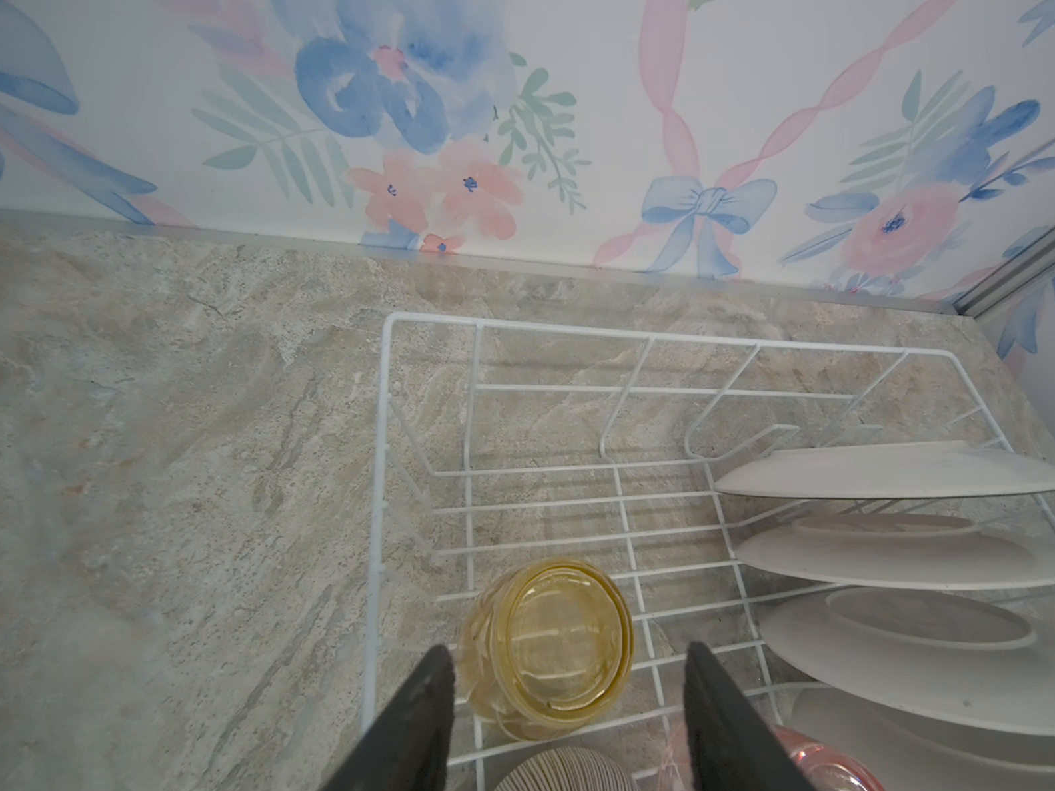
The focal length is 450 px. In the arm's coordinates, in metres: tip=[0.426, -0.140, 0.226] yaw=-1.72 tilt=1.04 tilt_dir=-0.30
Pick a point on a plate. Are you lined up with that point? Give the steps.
Plate: pixel (919, 470)
Where the gripper would land if it went straight down: (498, 689)
Error right in the picture ≈ 0.209 m
Error up in the picture ≈ 0.091 m
Picture right, in the arm's axes = (cos(yaw), sin(yaw)) = (cos(-1.72), sin(-1.72)) = (-0.149, -0.989)
Picture up, in the arm's axes = (-sin(yaw), cos(yaw)) = (0.989, -0.149)
Move = error right × picture right + error up × picture up = 0.209 × (-0.149, -0.989) + 0.091 × (0.989, -0.149) = (0.059, -0.220) m
New position = tip + move = (0.426, -0.140) + (0.059, -0.220) = (0.485, -0.360) m
Length of the move = √(0.059² + (-0.220)²) = 0.228 m
Lined up (within 0.02 m)? 0.228 ≥ 0.02, so no
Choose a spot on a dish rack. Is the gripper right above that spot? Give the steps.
Dish rack: pixel (559, 440)
Where the gripper would land if it went straight down: (498, 689)
Error right in the picture ≈ 0.052 m
Error up in the picture ≈ 0.168 m
Picture right, in the arm's axes = (cos(yaw), sin(yaw)) = (cos(-1.72), sin(-1.72)) = (-0.149, -0.989)
Picture up, in the arm's axes = (-sin(yaw), cos(yaw)) = (0.989, -0.149)
Move = error right × picture right + error up × picture up = 0.052 × (-0.149, -0.989) + 0.168 × (0.989, -0.149) = (0.158, -0.076) m
New position = tip + move = (0.426, -0.140) + (0.158, -0.076) = (0.584, -0.216) m
Length of the move = √(0.158² + (-0.076)²) = 0.175 m
Lined up (within 0.02 m)? 0.175 ≥ 0.02, so no
